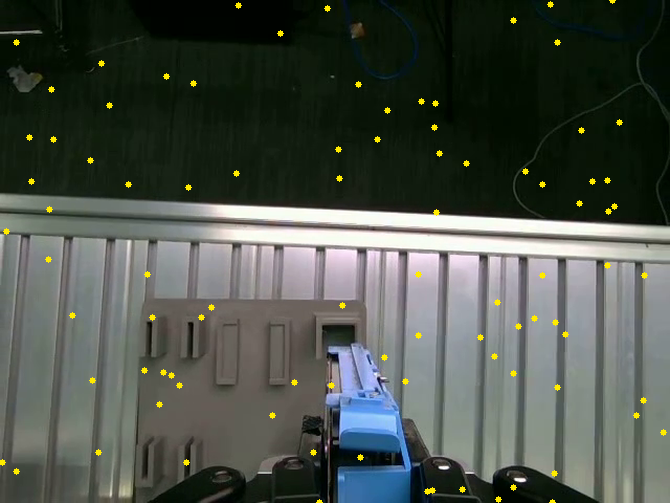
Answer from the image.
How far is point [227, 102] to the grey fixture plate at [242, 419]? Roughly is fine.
107 cm
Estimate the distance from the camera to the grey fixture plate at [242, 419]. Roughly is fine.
37 cm
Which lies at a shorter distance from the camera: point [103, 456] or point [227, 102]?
point [103, 456]
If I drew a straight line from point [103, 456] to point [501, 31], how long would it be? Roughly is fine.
146 cm
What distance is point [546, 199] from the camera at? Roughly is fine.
126 cm
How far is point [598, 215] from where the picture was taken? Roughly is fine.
127 cm
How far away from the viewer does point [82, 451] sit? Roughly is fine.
38 cm
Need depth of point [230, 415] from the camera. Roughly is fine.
37 cm
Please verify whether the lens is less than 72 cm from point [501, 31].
no
